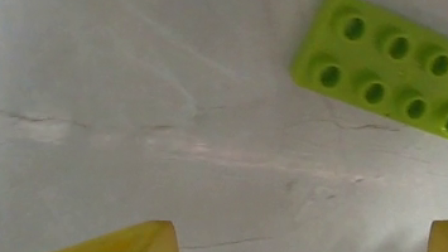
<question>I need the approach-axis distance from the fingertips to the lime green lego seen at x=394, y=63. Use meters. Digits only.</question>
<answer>0.071</answer>
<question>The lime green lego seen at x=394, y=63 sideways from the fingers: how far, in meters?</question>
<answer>right by 0.029</answer>
